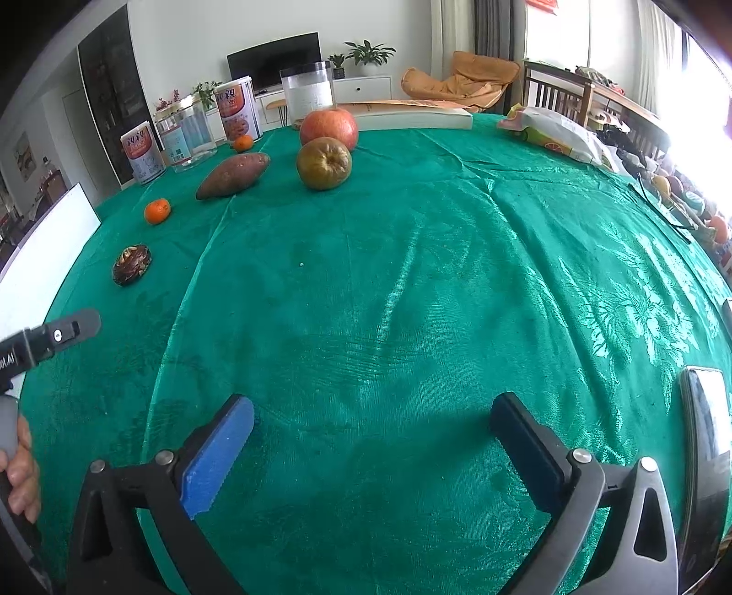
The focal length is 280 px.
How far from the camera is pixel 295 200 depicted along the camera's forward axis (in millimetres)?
225

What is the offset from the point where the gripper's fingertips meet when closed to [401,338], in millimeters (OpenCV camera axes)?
(14, -25, 5)

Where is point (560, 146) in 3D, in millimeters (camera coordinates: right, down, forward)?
(268, -236, 277)

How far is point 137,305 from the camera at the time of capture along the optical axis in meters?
0.167

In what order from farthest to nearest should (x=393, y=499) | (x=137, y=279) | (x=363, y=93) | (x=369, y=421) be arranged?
(x=363, y=93) > (x=137, y=279) > (x=369, y=421) > (x=393, y=499)

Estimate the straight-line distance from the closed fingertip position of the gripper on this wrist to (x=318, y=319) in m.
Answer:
0.047

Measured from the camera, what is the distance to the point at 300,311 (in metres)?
0.150

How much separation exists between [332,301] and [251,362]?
0.054 metres

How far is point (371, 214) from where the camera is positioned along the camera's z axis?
0.656ft

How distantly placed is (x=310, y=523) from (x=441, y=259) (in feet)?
0.509

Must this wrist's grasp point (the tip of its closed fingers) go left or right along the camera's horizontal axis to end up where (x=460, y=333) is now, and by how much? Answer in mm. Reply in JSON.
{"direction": "right", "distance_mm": 43}

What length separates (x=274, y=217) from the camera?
0.695ft

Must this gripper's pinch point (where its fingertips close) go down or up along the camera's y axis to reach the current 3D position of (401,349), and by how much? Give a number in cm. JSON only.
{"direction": "up", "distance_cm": 2.0}

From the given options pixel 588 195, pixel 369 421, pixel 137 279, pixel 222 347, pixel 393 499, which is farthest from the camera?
pixel 588 195

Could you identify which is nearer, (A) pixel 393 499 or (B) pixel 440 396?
(A) pixel 393 499

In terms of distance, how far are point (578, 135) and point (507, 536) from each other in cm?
45.7

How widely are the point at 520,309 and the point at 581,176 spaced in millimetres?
275

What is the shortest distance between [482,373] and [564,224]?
0.541ft

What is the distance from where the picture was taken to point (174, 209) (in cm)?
25.9

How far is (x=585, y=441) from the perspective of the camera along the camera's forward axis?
91 mm

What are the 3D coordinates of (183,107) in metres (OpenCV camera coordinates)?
(-0.297, -0.328, 0.279)

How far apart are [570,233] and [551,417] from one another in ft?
0.513

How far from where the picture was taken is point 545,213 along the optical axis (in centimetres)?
19.5

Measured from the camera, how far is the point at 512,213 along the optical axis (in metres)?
0.195

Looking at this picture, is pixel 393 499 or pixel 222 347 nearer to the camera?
pixel 393 499

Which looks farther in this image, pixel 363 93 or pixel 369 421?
pixel 363 93

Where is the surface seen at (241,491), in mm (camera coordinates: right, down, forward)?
(-55, 75, 93)
